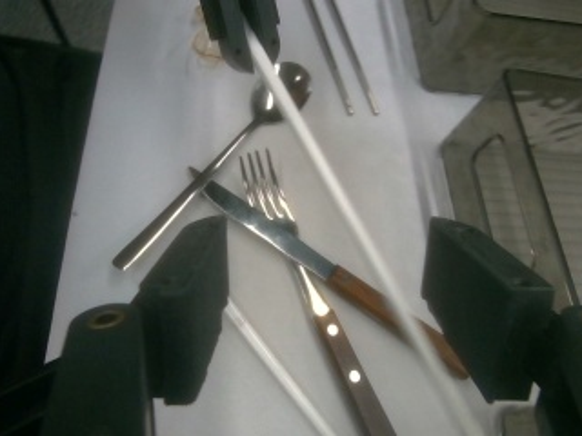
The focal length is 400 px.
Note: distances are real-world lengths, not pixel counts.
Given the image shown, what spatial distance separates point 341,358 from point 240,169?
0.13 metres

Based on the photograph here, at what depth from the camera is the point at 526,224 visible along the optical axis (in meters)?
0.21

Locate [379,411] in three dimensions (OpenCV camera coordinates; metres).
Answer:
(0.046, 0.101, 0.206)

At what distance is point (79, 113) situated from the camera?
1.000ft

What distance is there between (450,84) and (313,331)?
0.727ft

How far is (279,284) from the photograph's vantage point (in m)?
0.23

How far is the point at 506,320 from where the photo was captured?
70 mm

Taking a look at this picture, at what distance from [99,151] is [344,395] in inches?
7.98

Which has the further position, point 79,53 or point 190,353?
point 79,53

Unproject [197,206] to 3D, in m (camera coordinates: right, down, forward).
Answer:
(-0.057, -0.007, 0.240)

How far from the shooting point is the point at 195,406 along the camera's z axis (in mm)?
199

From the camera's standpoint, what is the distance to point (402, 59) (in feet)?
1.07

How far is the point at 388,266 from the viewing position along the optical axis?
251 millimetres

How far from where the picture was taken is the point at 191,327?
0.234 feet

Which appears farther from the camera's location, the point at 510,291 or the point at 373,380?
the point at 373,380

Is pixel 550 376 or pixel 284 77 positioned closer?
pixel 550 376

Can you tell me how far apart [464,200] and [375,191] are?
5.9 centimetres
